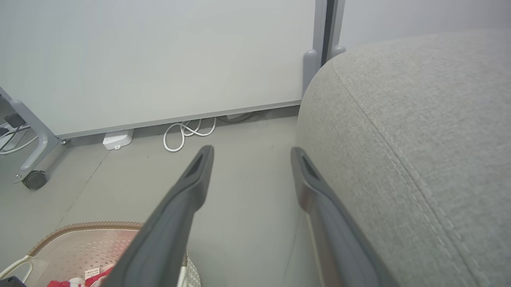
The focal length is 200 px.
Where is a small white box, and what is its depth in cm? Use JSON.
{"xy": [117, 139], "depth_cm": 71.5}
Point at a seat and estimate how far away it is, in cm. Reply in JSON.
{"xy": [419, 120], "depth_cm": 14.4}
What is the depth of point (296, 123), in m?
0.694
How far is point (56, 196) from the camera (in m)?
0.591
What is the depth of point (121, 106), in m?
0.638
